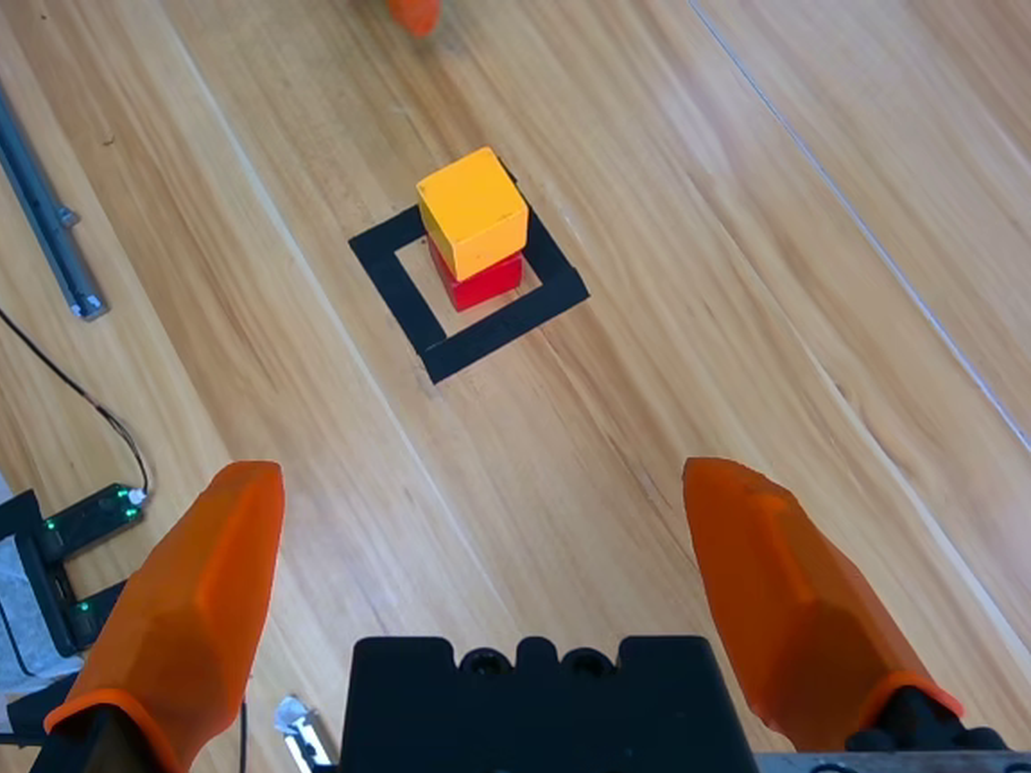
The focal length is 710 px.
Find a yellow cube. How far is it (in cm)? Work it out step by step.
Pixel: (476, 214)
Opposite edges: (448, 165), (500, 261)
Apparent size = √((500 - 448)² + (261 - 165)²) = 109 px
Actual size ≈ 5.2 cm
Distance from the camera = focal length · actual size / apparent size = 710 · 5.2 / 109 = 33.9 cm
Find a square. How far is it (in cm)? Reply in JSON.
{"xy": [443, 354], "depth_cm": 39.9}
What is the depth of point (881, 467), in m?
0.374
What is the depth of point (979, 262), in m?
0.389
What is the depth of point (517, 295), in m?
0.402
